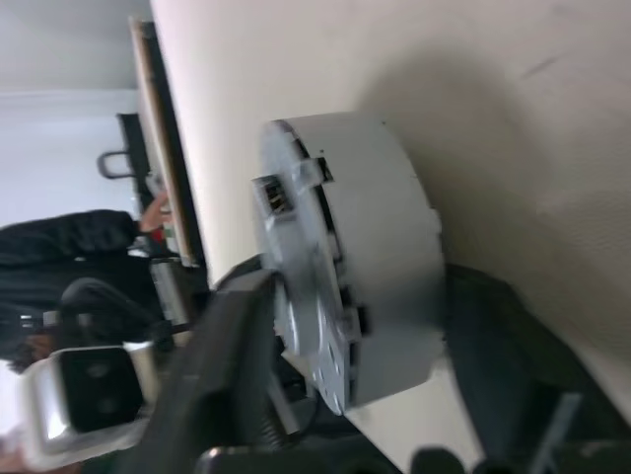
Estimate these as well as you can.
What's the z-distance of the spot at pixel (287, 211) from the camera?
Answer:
99 millimetres
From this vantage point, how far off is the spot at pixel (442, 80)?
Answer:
111 millimetres
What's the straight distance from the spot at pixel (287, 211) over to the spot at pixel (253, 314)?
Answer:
30 millimetres
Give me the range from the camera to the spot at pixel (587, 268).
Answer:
89 millimetres
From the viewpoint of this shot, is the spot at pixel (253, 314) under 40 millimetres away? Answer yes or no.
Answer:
no
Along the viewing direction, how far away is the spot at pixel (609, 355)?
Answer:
90 millimetres
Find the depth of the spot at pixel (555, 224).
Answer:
93 millimetres
